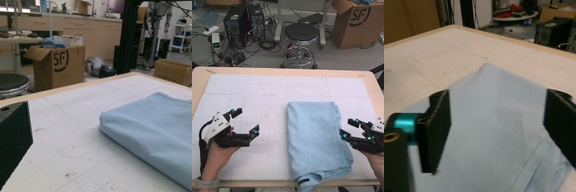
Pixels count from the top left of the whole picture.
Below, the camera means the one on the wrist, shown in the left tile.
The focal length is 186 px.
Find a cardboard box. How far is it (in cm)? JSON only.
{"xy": [54, 66], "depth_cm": 179.2}
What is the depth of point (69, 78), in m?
2.039
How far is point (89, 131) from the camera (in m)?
0.330
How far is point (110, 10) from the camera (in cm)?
355.9
